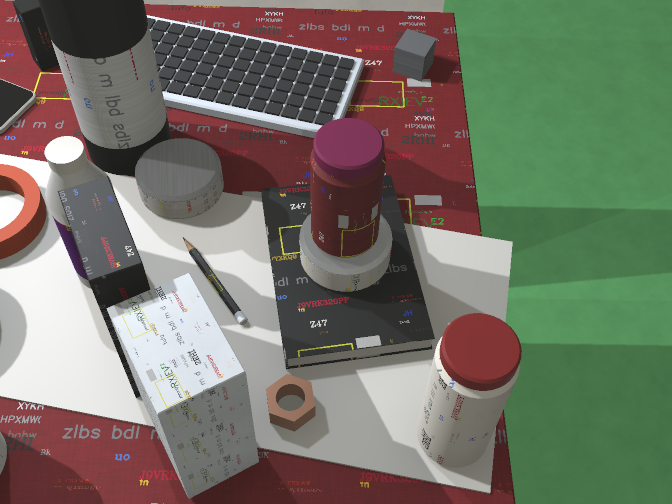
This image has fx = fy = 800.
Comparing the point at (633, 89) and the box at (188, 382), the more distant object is the point at (633, 89).
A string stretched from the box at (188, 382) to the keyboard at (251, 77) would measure 47.7cm.
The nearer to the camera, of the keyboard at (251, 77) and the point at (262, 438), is the point at (262, 438).
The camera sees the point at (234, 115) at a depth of 88.5cm.
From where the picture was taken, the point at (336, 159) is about 62.4cm away.
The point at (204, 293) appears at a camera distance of 75.7cm.
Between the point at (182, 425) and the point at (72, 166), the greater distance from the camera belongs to the point at (72, 166).
